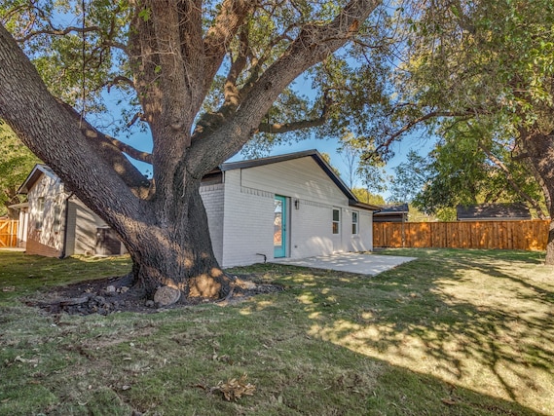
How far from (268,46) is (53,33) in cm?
448

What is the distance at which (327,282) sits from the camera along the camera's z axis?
6.41 meters

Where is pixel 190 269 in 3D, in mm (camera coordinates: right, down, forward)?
(-1370, 969, 4824)

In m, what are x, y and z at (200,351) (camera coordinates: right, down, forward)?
(-0.70, 1.30, 2.77)

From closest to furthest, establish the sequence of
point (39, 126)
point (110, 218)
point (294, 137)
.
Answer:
point (39, 126) → point (110, 218) → point (294, 137)

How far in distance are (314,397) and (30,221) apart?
56.0 feet

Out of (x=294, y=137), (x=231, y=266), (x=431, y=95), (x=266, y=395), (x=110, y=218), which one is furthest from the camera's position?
(x=294, y=137)

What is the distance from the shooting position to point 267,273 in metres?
7.37

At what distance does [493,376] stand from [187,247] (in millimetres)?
4001

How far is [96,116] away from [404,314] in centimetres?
815

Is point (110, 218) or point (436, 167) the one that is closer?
point (110, 218)

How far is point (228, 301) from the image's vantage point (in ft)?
15.2

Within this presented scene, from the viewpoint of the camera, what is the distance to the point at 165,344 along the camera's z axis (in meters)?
2.88

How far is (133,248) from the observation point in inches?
179

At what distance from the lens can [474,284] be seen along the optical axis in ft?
21.0

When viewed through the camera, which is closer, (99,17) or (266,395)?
(266,395)

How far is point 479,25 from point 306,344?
517 centimetres

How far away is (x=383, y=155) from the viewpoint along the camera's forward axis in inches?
383

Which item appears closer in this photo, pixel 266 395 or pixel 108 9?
pixel 266 395

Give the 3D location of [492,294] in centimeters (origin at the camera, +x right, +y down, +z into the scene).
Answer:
(381, 154, 551)

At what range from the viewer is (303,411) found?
197cm

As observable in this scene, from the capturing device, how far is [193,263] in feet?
16.0

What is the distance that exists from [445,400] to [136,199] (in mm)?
4280
